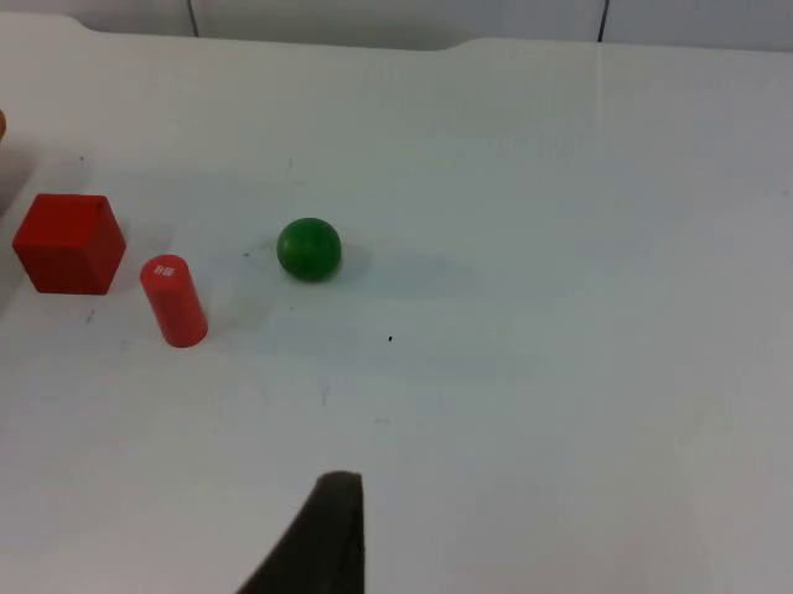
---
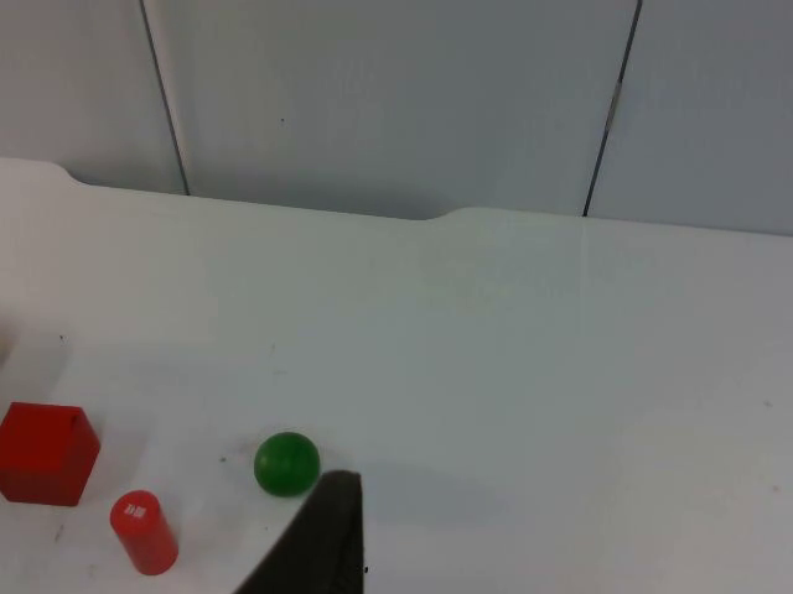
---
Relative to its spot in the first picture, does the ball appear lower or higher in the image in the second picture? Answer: lower
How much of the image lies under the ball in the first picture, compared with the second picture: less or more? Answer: more
